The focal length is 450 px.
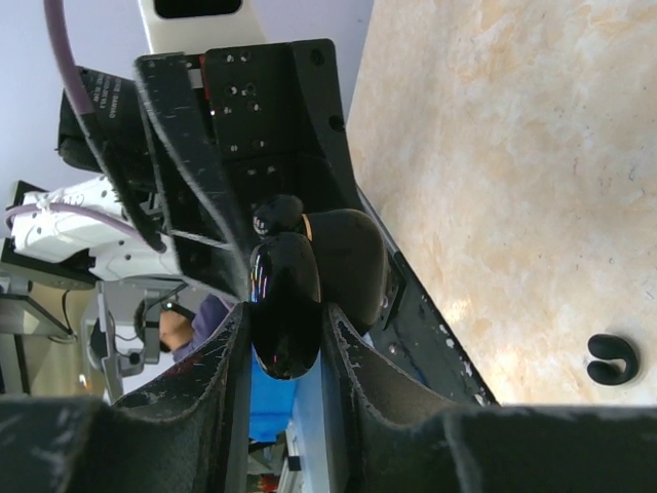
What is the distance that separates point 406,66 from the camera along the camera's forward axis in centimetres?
52.5

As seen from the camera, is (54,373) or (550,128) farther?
(54,373)

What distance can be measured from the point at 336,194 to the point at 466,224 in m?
0.226

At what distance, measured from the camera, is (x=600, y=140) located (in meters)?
0.261

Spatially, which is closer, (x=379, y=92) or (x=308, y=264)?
(x=308, y=264)

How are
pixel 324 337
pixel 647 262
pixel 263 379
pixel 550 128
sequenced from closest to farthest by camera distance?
pixel 324 337
pixel 647 262
pixel 550 128
pixel 263 379

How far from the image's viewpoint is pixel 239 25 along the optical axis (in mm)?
205

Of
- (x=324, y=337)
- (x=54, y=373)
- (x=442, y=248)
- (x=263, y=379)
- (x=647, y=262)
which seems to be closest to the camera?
(x=324, y=337)

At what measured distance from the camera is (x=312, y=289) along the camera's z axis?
0.127m

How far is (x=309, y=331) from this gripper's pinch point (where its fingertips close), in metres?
0.020

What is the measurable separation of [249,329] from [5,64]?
2.443 feet

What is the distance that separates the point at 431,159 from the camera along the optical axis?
1.478 feet

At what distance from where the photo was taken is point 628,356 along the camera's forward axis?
228 mm

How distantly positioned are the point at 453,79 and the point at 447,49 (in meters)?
0.038

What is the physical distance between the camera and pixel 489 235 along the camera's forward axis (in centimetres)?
35.2

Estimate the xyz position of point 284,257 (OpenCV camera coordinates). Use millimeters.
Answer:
(-13, 3, 127)

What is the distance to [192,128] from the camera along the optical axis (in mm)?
180

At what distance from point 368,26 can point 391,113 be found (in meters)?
0.195

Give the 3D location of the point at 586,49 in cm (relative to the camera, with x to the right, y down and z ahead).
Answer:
(15.5, -11.8, 27.5)

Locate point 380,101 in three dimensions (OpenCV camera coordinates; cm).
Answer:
(6.8, -19.4, 59.9)

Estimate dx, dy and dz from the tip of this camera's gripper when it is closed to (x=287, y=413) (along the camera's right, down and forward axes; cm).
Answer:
(-7.2, 32.5, 76.6)

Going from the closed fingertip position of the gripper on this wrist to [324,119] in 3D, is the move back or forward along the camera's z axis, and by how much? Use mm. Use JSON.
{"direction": "forward", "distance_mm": 53}

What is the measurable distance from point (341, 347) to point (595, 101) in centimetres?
24.6

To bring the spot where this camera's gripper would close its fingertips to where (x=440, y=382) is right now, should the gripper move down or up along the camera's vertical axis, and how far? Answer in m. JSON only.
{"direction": "down", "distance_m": 0.099}

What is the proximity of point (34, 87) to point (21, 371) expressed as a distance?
14.507 feet

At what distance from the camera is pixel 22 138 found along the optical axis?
0.688m

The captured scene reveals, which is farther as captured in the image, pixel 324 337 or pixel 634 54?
pixel 634 54
